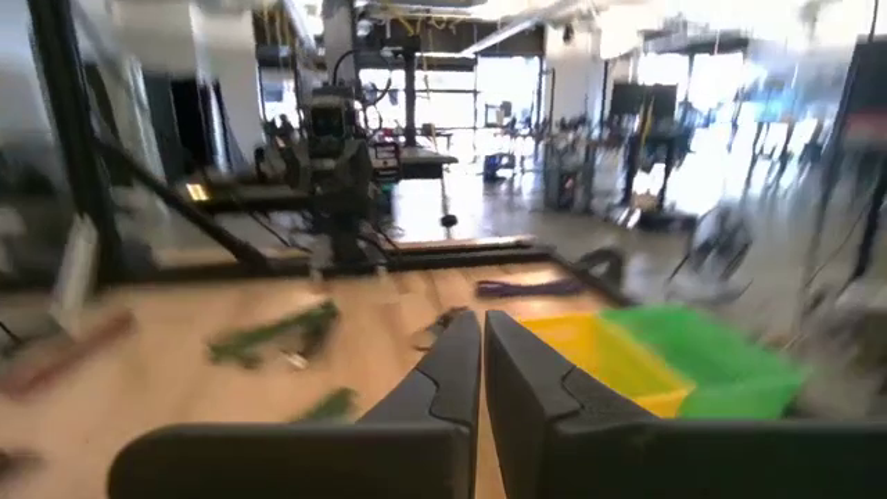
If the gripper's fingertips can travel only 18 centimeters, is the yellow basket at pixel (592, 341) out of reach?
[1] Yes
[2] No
1
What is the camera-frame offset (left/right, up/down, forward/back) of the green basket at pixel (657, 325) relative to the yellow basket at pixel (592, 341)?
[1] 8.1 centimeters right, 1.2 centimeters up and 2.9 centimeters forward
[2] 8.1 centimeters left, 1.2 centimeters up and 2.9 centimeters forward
1
